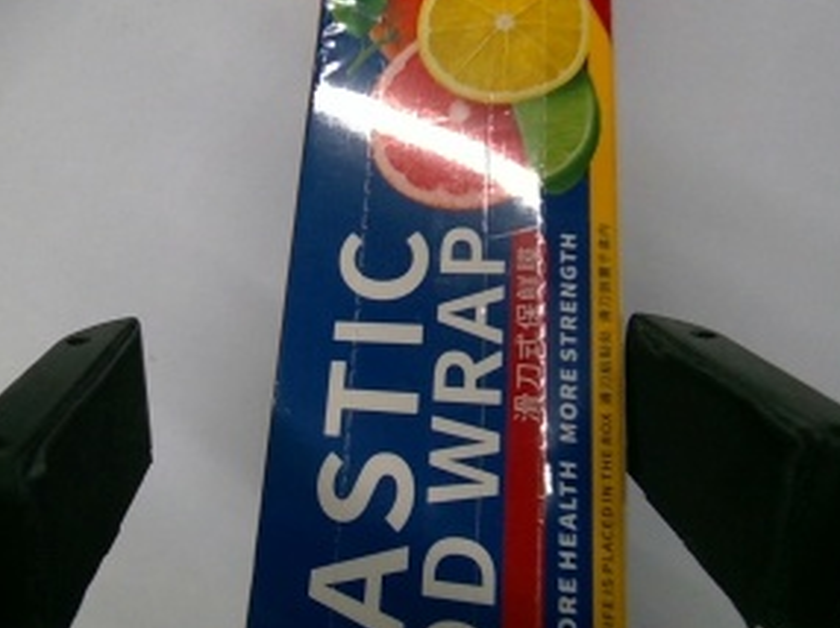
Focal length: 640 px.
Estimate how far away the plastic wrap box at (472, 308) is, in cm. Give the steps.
Real size: about 5.0 cm
Edge pixels: (286, 308), (618, 308)
Size in the image = 618 - 286 = 332 px
Depth = focal length * real size / size in the image = 640 * 5.0 / 332 = 9.6 cm
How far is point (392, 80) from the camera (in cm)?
11.3
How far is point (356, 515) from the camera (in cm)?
9.3
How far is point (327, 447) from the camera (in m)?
0.10
